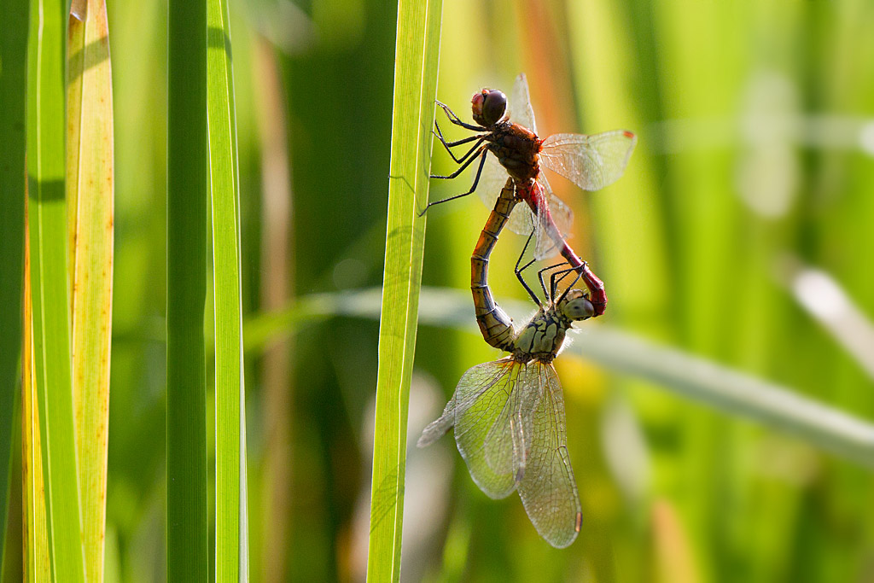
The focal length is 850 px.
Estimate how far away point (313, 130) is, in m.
0.161
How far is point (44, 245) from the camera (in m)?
0.079
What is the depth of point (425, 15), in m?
0.084
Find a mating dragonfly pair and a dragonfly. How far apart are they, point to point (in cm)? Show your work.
Mating dragonfly pair: pixel (523, 378), depth ≈ 13.0 cm
Dragonfly: pixel (517, 396), depth ≈ 12.9 cm
Offset in the image plane ≈ 0.3 cm
Depth offset = 13.0 − 12.9 = 0.1 cm
Straight-line distance = √(offset in the image plane² + depth offset²) = √(0.3² + 0.1²) = 0.3 cm
